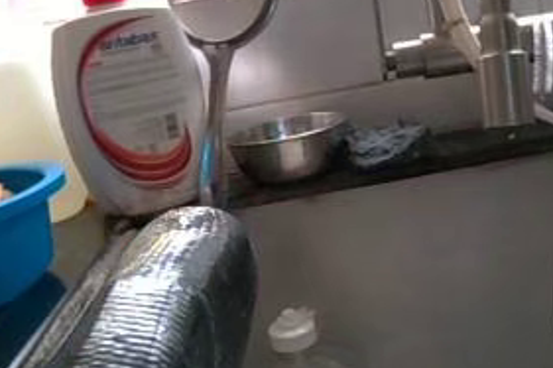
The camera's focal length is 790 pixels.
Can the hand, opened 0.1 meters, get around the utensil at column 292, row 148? yes
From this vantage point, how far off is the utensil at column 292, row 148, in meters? Looking through the camera, the utensil at column 292, row 148 is about 0.517 meters away.
